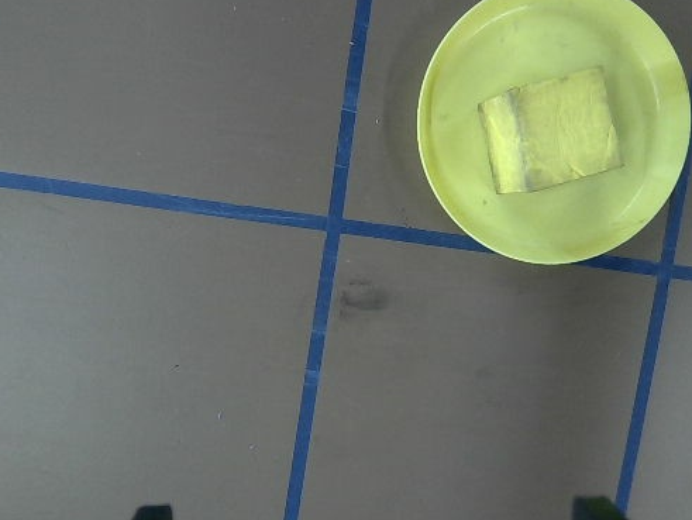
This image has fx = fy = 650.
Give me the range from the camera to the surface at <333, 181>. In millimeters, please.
438 mm.
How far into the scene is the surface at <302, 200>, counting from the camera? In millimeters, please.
437 mm.
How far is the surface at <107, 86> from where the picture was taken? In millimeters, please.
417 mm.
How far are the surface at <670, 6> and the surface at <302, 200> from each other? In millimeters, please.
282 mm.
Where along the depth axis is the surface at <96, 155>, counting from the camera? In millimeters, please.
420 mm.
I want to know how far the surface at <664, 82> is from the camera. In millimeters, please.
444 mm.
